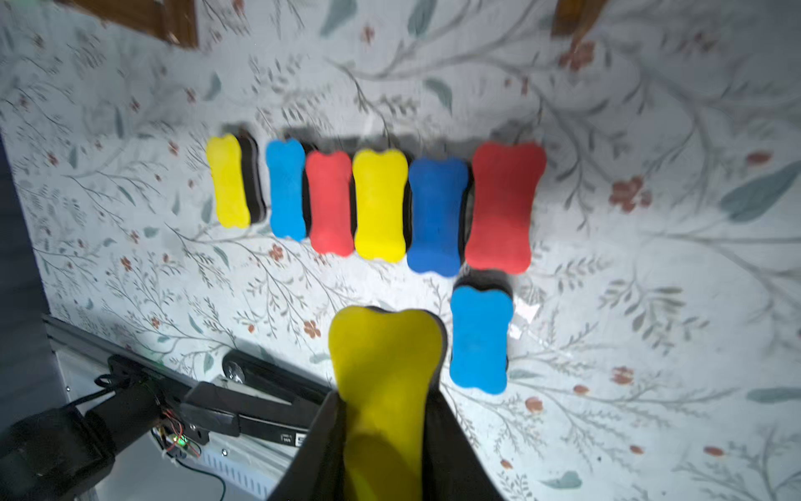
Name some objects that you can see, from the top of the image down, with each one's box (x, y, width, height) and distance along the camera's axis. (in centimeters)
light blue sponge: [266, 139, 41, 102]; 21.3 cm
red sponge: [465, 142, 82, 132]; 15.8 cm
red sponge: [305, 152, 49, 104]; 20.0 cm
light blue sponge: [450, 286, 64, 109]; 18.3 cm

